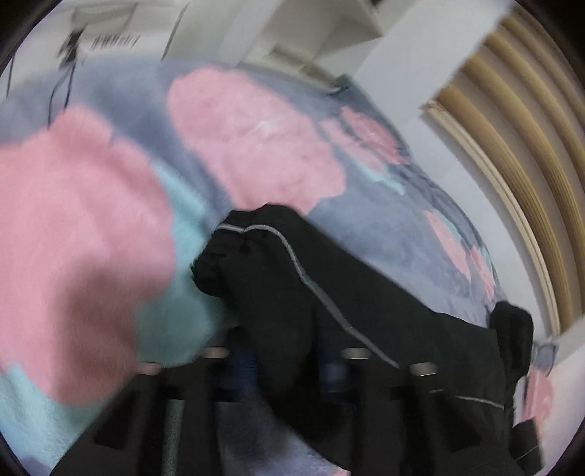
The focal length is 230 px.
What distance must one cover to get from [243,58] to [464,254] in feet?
2.68

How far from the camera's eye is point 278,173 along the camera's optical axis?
0.796ft

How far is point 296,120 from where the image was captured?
365 millimetres

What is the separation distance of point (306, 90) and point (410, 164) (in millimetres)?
446

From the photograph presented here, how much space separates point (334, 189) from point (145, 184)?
0.23 m

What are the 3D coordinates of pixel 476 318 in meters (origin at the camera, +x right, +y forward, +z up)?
(0.432, 0.371, -0.155)

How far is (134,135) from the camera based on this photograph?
156mm

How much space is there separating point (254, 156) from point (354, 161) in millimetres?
260

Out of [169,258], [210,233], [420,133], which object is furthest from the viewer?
[420,133]

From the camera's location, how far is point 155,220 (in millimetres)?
131

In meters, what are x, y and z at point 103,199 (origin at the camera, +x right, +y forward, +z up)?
(-0.125, 0.112, 0.035)

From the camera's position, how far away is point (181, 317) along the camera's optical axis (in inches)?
4.38

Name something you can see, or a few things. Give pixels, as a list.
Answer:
- fleecy bed cover [91,220]

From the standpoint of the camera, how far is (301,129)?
35.5 centimetres

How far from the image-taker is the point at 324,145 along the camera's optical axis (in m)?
0.37

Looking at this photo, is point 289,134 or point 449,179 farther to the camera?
point 449,179

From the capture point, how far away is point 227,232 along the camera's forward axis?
146 millimetres

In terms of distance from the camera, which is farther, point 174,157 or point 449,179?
point 449,179
